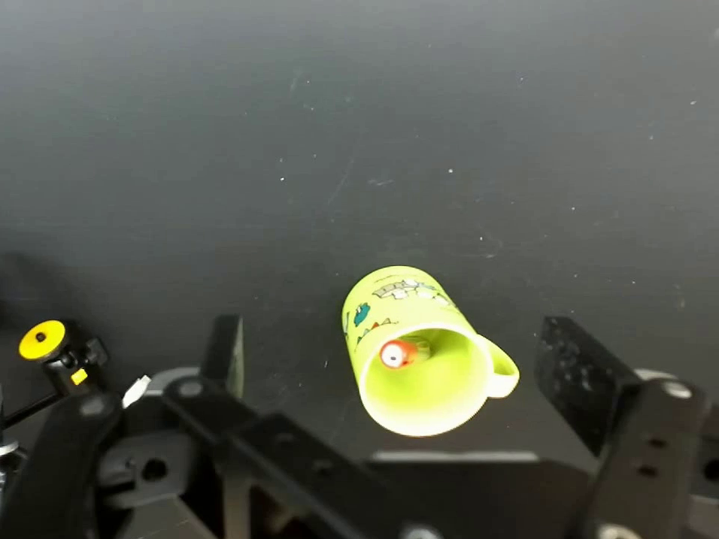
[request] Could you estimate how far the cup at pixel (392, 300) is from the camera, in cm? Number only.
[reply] 37.3
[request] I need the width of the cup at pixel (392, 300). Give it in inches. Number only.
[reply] 4.8
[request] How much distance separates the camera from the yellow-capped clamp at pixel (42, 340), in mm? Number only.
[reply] 402
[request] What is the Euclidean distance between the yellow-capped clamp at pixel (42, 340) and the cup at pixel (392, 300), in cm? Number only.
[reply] 25.3
